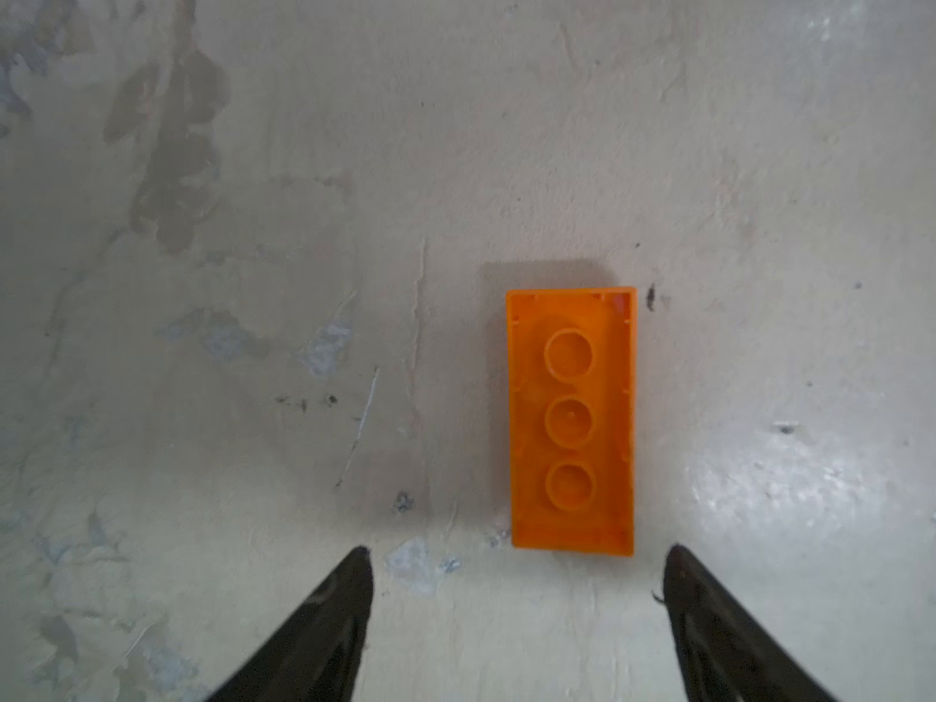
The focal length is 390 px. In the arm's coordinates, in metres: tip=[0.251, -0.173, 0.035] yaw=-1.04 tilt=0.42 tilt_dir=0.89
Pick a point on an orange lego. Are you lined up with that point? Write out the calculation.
Orange lego: at (572, 419)
Where the gripper would land: (519, 543)
Error right in the picture ~ 0.014 m
Error up in the picture ~ 0.031 m
Picture right, in the arm's axes = (cos(yaw), sin(yaw)) = (cos(-1.04), sin(-1.04)) = (0.506, -0.862)
Picture up, in the arm's axes = (-sin(yaw), cos(yaw)) = (0.862, 0.506)
Move = error right * picture right + error up * picture up = 0.014 * (0.506, -0.862) + 0.031 * (0.862, 0.506) = (0.034, 0.004) m
Goal = tip + move = (0.251, -0.173) + (0.034, 0.004) = (0.285, -0.169) m
Distance to move = sqrt(0.034**2 + 0.004**2) = 0.034 m
Lined up (within 0.02 m)? 0.034 >= 0.02, so no
